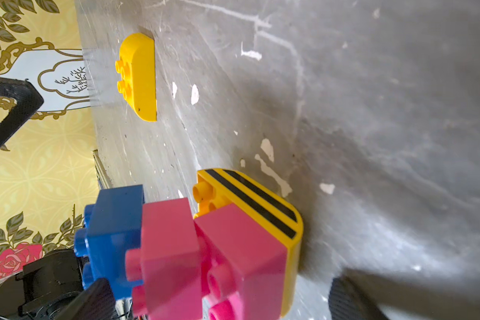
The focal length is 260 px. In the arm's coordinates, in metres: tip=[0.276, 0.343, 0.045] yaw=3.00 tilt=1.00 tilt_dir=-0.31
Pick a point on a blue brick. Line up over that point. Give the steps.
Blue brick: pixel (113, 232)
Where the gripper would land: (218, 292)
Error right in the picture: about -0.027 m
Error up in the picture: about 0.018 m
Picture right, in the arm's axes = (cos(yaw), sin(yaw)) = (cos(3.00), sin(3.00)) = (-0.990, 0.141)
Picture up, in the arm's axes = (-sin(yaw), cos(yaw)) = (-0.141, -0.990)
Move = error right * picture right + error up * picture up = -0.027 * (-0.990, 0.141) + 0.018 * (-0.141, -0.990) = (0.024, -0.022) m
New position = tip + move = (0.276, 0.343) + (0.024, -0.022) = (0.300, 0.321) m
Length of the move = sqrt(0.024^2 + (-0.022)^2) = 0.033 m
Lined up already (within 0.02 m)? 0.033 >= 0.02, so no
